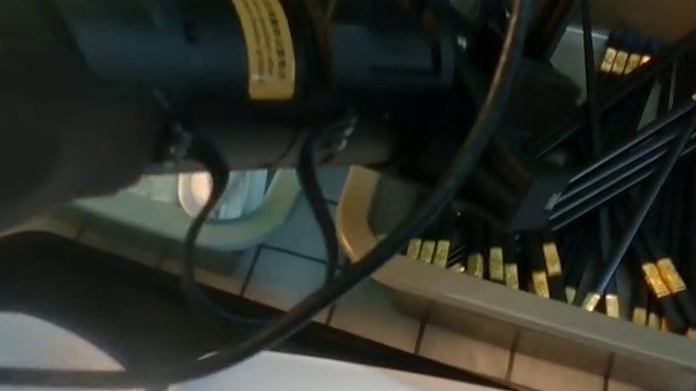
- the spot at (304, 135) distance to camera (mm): 286
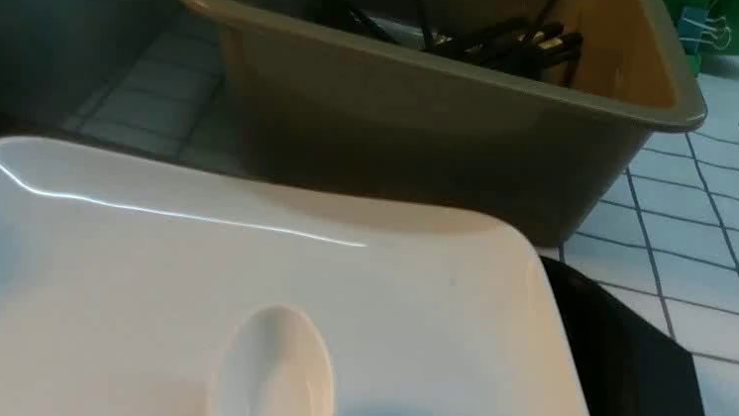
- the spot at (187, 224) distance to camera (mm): 373
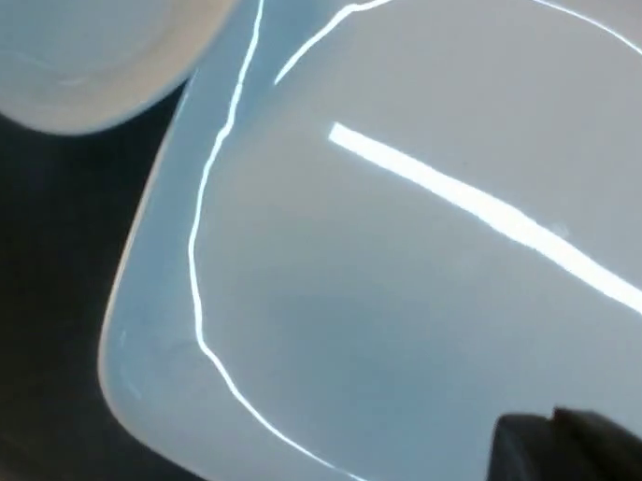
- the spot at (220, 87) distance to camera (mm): 329
